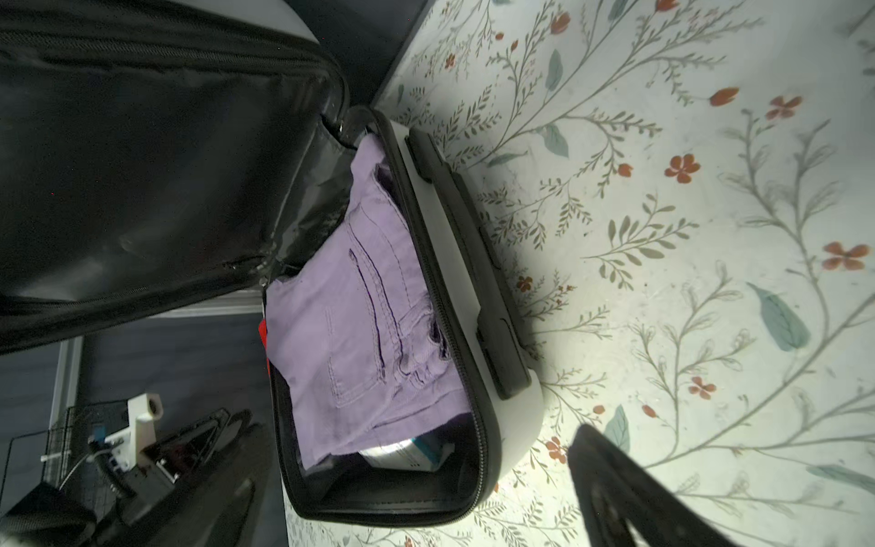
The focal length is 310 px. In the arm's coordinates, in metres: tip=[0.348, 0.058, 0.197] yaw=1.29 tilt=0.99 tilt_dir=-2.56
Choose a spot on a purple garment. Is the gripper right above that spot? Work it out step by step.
Purple garment: at (353, 335)
Going straight down, the gripper lands at: (616, 363)
Gap right in the picture ≈ -0.232 m
Gap up in the picture ≈ 0.007 m
Picture right, in the arm's axes = (cos(yaw), sin(yaw)) = (cos(1.29), sin(1.29)) = (0.277, 0.961)
Picture up, in the arm's axes = (-sin(yaw), cos(yaw)) = (-0.961, 0.277)
Move = gap right × picture right + gap up × picture up = -0.232 × (0.277, 0.961) + 0.007 × (-0.961, 0.277) = (-0.071, -0.221) m
New position = tip + move = (0.348, 0.058) + (-0.071, -0.221) = (0.277, -0.163) m
Length of the move = √((-0.071)² + (-0.221)²) = 0.232 m
Lined up (within 0.02 m)? 0.232 ≥ 0.02, so no
